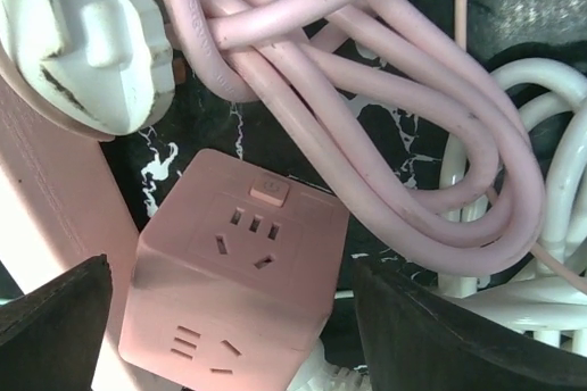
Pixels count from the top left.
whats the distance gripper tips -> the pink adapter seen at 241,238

The pink adapter seen at 241,238 is 0.9 cm away.

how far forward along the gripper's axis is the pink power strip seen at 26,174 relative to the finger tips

2.1 cm along the approach axis.

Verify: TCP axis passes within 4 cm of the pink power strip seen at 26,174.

no

